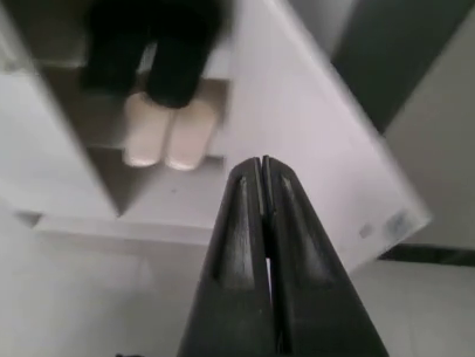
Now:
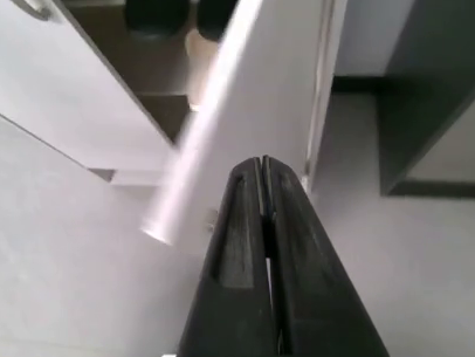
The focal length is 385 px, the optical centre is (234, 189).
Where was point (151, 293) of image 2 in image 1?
[65, 344]
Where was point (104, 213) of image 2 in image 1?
[23, 259]
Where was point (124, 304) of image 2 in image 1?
out of view
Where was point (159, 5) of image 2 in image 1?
[110, 72]
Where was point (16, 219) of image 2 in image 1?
out of view
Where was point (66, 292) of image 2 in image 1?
out of view
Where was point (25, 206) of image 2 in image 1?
out of view
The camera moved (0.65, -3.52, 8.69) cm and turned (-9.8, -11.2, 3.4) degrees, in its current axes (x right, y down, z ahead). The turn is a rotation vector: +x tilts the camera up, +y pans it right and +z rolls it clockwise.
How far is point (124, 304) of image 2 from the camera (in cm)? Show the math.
In image 1: out of view, so can't triangulate
Estimated depth ≈ 102.1 cm
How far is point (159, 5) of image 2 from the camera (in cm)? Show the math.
In image 1: (110, 72)
Lens distortion: small
Without the rotation = (110, 72) rotated by (9.8, 11.2, -3.4) degrees = (175, 8)
Parallax in x = 175 − 159 = 16 px
Pixels from centre = 175 − 234 = -59 px
Depth = (focal length × move right − pixels from centre × move ahead) ÷ parallax = (385 × 0.65 − (-59) × 8.69) ÷ 16 = (250.25 − (-512.71)) ÷ 16 = 762.96 ÷ 16 = 47.7 cm
